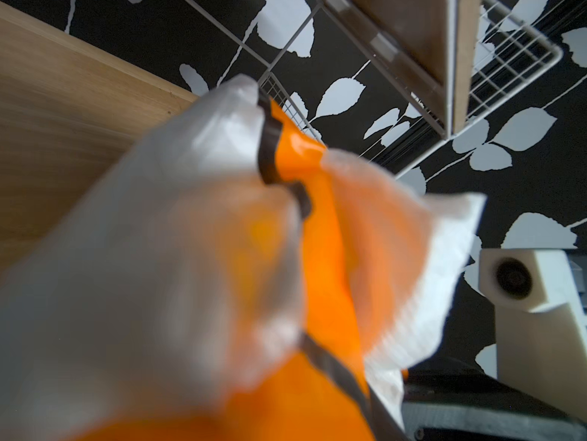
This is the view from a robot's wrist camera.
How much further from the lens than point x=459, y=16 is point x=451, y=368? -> 2.3 inches behind.
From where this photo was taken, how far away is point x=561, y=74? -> 21.7 inches or so.
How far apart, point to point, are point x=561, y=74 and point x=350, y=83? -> Roughly 16.7 inches in a straight line.
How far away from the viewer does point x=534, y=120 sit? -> I'd say 22.2 inches.
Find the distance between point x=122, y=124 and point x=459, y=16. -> roughly 7.3 inches
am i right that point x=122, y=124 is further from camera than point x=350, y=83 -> No
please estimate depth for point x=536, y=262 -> I'd estimate 6.0 inches.
